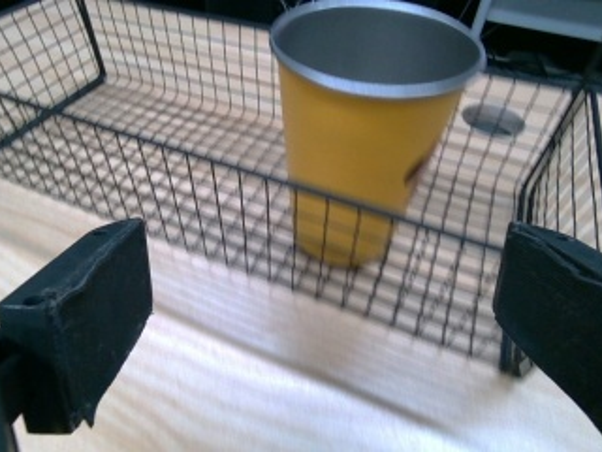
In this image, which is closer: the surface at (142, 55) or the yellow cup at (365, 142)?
yellow cup at (365, 142)
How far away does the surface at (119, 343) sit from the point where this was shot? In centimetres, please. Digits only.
7.4
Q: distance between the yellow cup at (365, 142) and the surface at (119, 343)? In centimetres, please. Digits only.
11.4
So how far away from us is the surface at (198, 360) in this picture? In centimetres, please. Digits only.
19.1
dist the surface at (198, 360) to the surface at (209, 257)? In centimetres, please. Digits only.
6.2
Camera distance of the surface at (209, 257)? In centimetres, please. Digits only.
23.3
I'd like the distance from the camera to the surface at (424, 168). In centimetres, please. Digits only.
18.4
